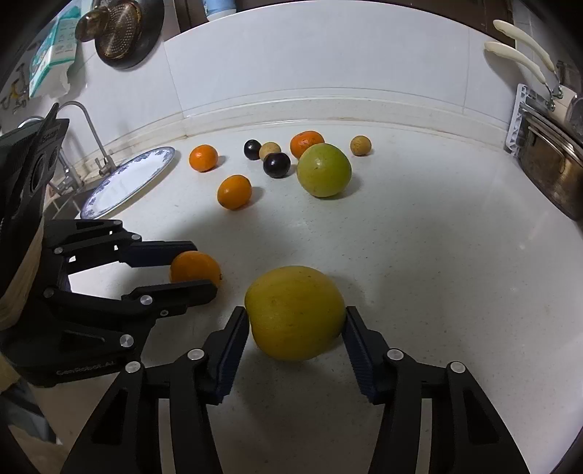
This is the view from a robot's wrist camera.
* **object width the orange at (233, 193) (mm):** 34
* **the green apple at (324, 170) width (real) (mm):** 49
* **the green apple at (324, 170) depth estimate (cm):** 17.9
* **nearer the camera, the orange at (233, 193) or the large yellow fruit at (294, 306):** large yellow fruit
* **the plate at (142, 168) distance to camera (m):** 0.341
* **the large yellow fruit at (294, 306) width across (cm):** 4.5
